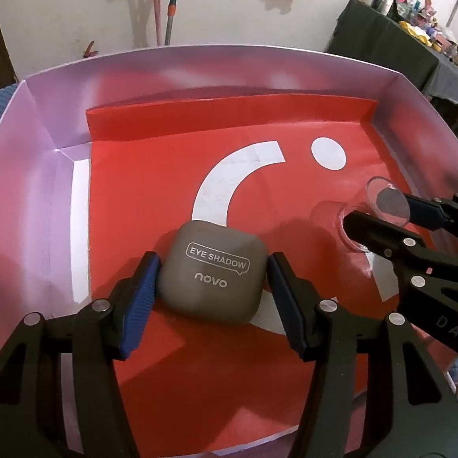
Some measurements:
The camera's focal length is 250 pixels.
<question>After spinning the image half a turn, is the box at (16, 163) on the left-hand side?</question>
<answer>no</answer>
<question>Which side edge, left or right, would the box at (16, 163) leave the frame through if it took the shortest horizontal path out?</question>
<answer>left</answer>
